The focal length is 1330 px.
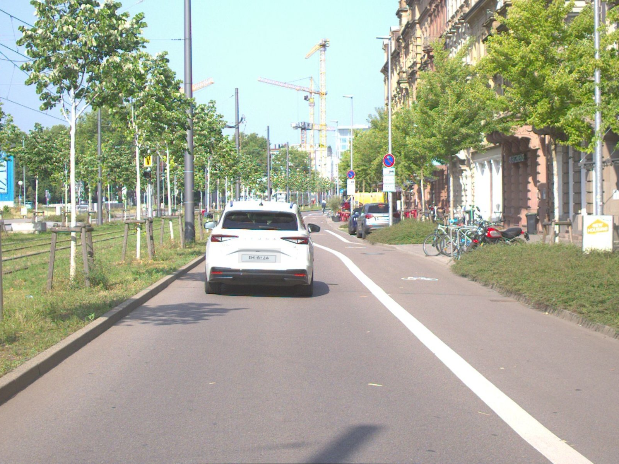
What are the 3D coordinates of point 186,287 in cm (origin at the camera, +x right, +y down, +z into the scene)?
(-212, 96, 2283)

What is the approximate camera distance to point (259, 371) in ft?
39.2

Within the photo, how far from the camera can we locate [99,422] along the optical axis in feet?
29.9

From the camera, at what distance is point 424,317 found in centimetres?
1853

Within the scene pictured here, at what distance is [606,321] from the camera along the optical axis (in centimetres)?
1750

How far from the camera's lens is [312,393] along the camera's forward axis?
10813mm

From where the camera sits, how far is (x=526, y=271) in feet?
82.6

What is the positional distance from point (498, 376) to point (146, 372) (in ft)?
10.5

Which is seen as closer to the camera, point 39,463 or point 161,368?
point 39,463

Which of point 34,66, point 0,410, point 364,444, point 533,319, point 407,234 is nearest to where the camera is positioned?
point 364,444

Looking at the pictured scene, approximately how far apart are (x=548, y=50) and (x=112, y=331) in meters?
18.2

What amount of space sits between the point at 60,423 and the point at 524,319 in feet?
35.6

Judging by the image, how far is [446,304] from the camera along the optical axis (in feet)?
68.5

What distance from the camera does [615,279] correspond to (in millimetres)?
19911

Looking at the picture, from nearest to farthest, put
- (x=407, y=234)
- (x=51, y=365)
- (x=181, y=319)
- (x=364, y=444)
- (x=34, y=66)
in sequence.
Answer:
(x=364, y=444) < (x=51, y=365) < (x=181, y=319) < (x=34, y=66) < (x=407, y=234)

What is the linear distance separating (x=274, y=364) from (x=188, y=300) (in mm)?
7555

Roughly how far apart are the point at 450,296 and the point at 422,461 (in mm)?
14773

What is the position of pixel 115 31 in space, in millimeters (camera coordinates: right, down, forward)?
(-3103, -3200, 21186)

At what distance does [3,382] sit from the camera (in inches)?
398

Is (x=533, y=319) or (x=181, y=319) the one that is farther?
(x=533, y=319)

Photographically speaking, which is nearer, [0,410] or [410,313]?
[0,410]

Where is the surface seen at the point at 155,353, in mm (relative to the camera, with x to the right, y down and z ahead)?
(-1535, 1211, 13218)

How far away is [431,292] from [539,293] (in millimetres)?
2472
